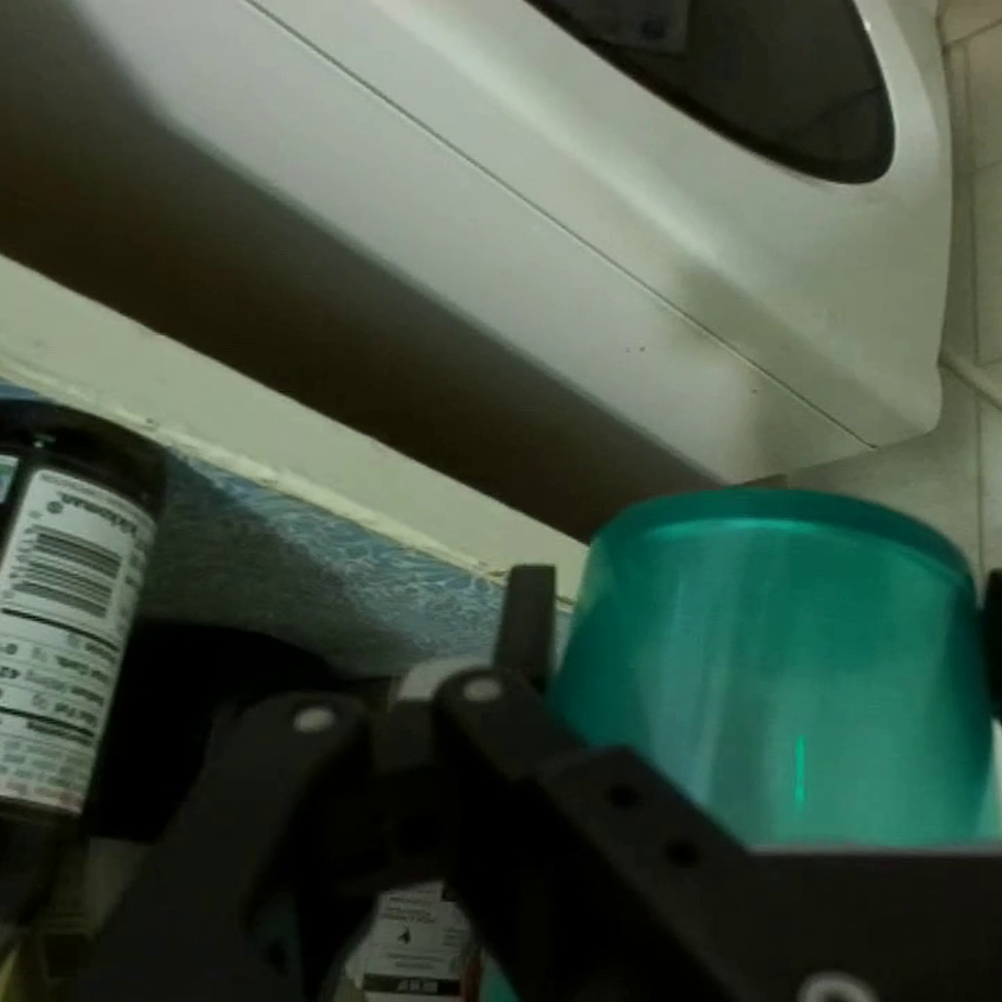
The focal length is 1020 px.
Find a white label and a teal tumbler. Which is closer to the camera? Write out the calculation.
White label: at (27, 718), depth ≈ 19.1 cm
Teal tumbler: at (774, 642), depth ≈ 14.8 cm
Compare the depths: 14.8 < 19.1
Answer: teal tumbler
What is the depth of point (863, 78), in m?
0.412
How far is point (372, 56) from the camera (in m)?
0.248
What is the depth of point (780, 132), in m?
0.350
